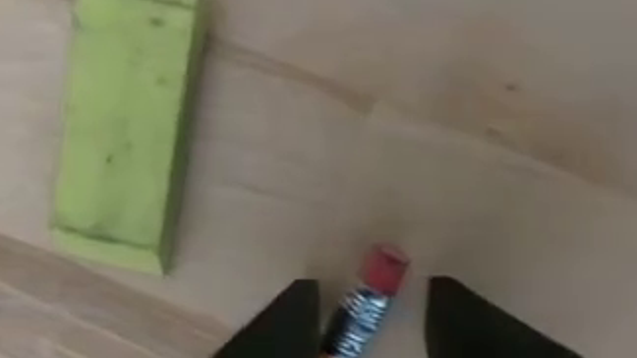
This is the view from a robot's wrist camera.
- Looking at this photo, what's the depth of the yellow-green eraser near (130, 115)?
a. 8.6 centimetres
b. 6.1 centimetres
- a.
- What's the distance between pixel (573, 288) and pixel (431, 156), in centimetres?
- 2.7 centimetres.
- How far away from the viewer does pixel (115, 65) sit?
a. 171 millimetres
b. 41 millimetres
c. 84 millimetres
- c.
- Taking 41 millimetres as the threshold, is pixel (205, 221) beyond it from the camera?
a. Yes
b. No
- a.
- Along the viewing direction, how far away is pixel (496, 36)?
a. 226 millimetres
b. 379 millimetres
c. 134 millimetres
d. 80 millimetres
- d.
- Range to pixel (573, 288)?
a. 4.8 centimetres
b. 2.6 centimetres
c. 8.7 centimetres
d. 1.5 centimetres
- c.
